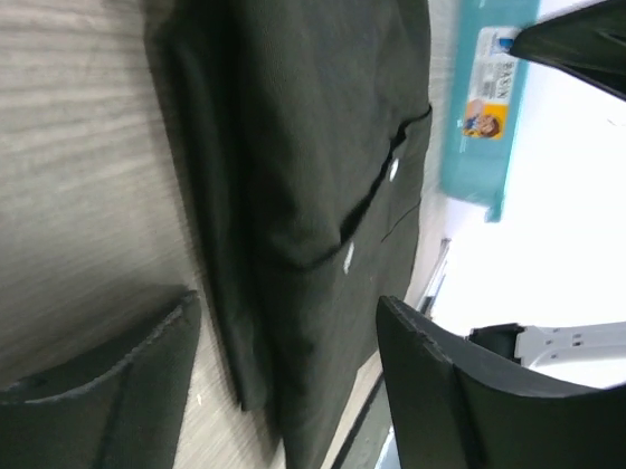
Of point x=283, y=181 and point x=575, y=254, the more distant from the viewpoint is point x=575, y=254.
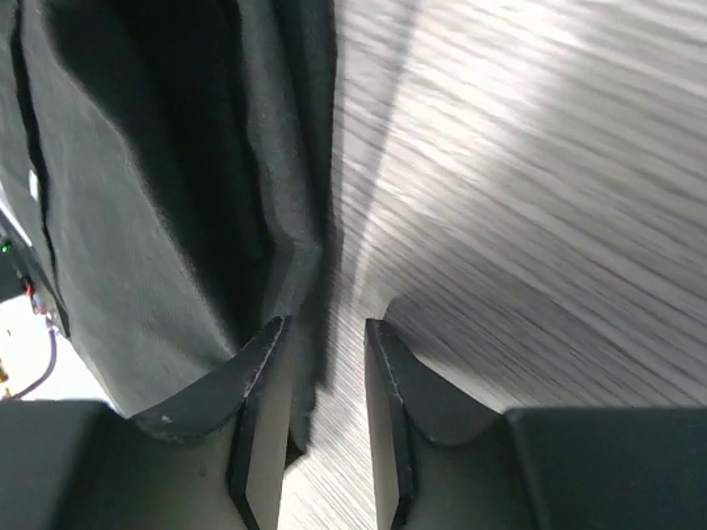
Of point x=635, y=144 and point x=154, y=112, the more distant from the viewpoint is point x=154, y=112.
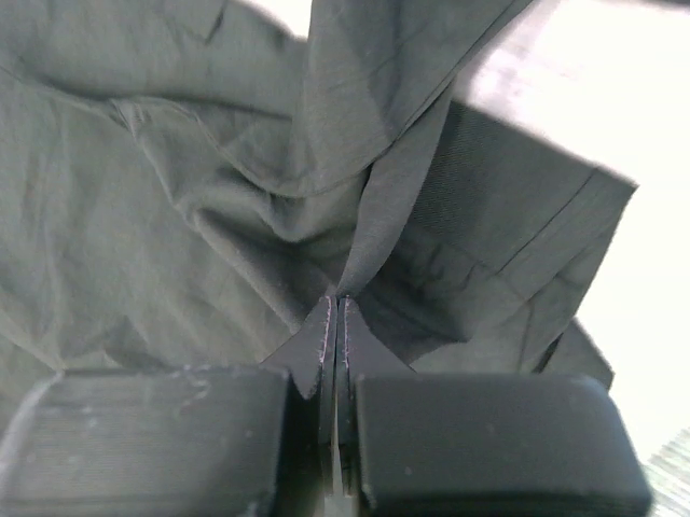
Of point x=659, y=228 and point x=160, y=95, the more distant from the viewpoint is point x=160, y=95.
